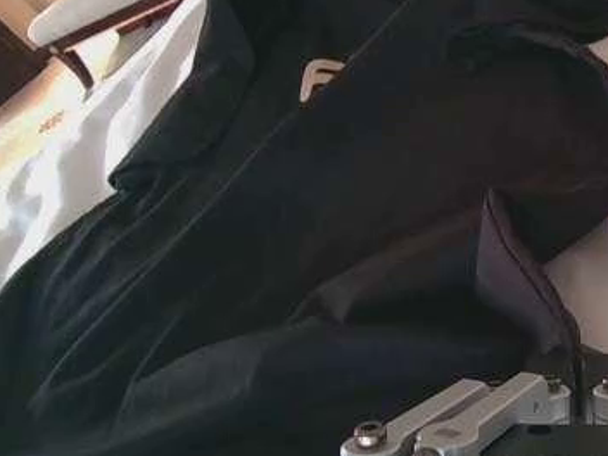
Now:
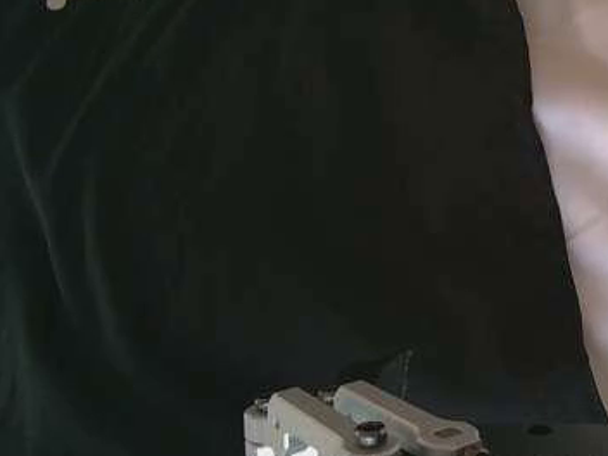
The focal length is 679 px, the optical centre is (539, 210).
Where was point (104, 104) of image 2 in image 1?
[186, 305]
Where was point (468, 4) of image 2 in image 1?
[549, 245]
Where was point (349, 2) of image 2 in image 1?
[432, 225]
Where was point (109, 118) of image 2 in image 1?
[185, 322]
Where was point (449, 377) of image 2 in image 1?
out of view
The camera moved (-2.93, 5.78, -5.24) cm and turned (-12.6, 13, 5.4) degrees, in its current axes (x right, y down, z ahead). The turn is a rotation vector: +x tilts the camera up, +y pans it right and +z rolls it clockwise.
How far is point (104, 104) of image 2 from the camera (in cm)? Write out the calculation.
In image 1: (186, 305)
Lens distortion: small
Corrected for the turn = (186, 305) rotated by (12.6, -13, -5.4) degrees = (-28, 203)
Parallax in x = -28 - 104 = -132 px
Pixels from centre = -28 - 539 = -567 px
Depth = (focal length × move right - pixels from centre × move ahead) / parallax = (679 × (-2.93) - (-567) × (-5.24)) / (-132) = (-1989.47 - 2971.08) / (-132) = -4960.55 / (-132) = 37.6 cm
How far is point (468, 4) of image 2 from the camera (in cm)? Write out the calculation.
In image 1: (549, 245)
Lens distortion: small
Corrected for the turn = (549, 245) rotated by (12.6, -13, -5.4) degrees = (388, 100)
Parallax in y = 100 - 4 = 96 px
Pixels from centre = 100 - 210 = -110 px
Depth = (focal length × move down - pixels from centre × move ahead) / parallax = (679 × 5.78 - (-110) × (-5.24)) / 96 = (3924.62 - 576.4) / 96 = 3348.22 / 96 = 34.9 cm
